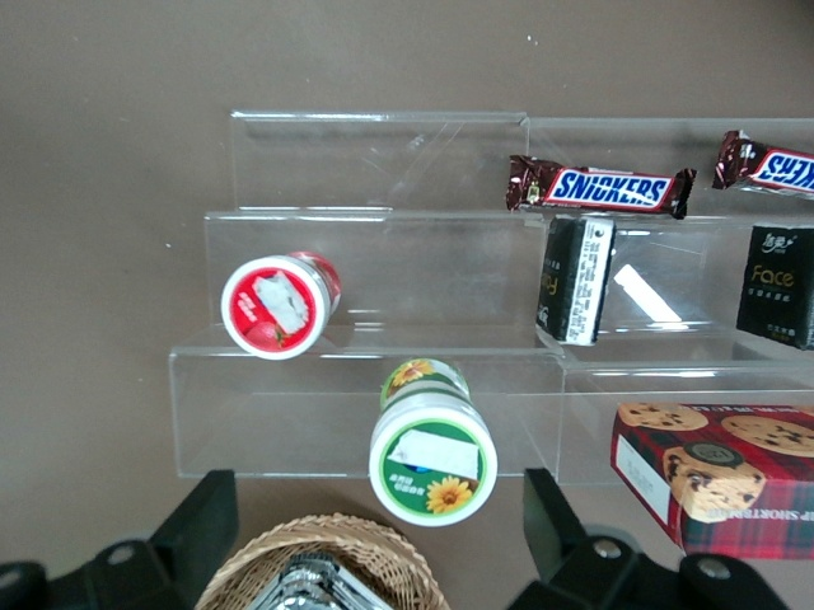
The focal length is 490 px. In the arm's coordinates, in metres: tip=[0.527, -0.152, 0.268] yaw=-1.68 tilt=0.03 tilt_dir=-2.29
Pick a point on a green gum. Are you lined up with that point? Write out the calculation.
Green gum: pixel (433, 455)
Where the gripper would land: (387, 412)
Gap right in the image ≈ 0.019 m
Gap up in the image ≈ -0.017 m
Image right, in the arm's axes = (cos(yaw), sin(yaw)) = (cos(-1.68), sin(-1.68)) = (-0.109, -0.994)
Image up, in the arm's axes = (-sin(yaw), cos(yaw)) = (0.994, -0.109)
Move = gap right × image right + gap up × image up = 0.019 × (-0.109, -0.994) + (-0.017) × (0.994, -0.109) = (-0.019, -0.017) m
Target = tip + move = (0.527, -0.152) + (-0.019, -0.017) = (0.508, -0.169) m
Length of the move = √((-0.019)² + (-0.017)²) = 0.025 m
Lined up (within 0.02 m)? 0.025 ≥ 0.02, so no
